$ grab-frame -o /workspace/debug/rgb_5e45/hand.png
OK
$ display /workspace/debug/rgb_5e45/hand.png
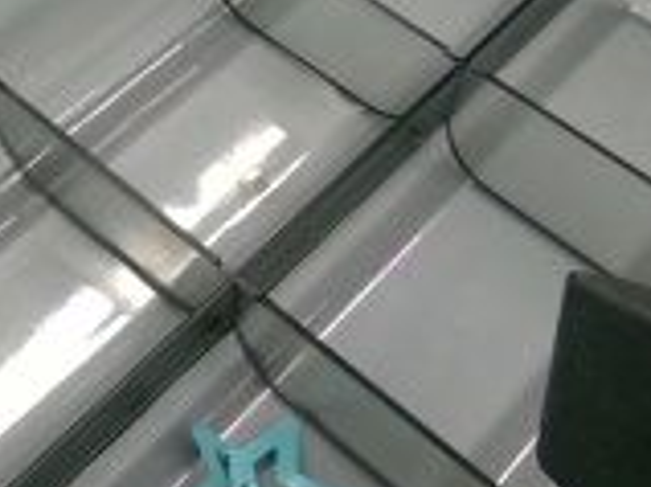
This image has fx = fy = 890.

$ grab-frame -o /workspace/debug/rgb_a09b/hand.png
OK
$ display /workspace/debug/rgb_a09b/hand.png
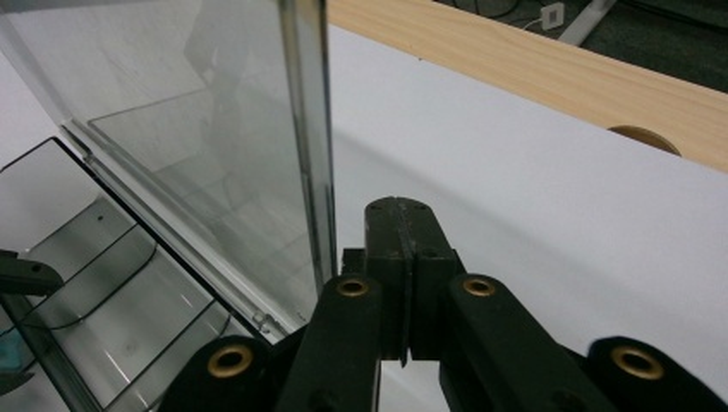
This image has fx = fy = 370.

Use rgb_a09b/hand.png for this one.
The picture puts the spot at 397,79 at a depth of 250 mm.
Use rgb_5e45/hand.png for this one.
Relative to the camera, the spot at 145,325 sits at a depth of 155 mm.
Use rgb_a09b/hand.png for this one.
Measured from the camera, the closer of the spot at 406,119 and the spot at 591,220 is the spot at 591,220.
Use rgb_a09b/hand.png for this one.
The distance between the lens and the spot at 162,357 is 163 mm.
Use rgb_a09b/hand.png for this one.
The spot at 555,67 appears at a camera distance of 276 mm.
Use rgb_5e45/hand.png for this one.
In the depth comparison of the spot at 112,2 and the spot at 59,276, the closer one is the spot at 59,276.
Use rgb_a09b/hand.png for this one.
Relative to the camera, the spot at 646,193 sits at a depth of 189 mm.
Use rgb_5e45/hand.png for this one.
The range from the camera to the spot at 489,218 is 179 mm.
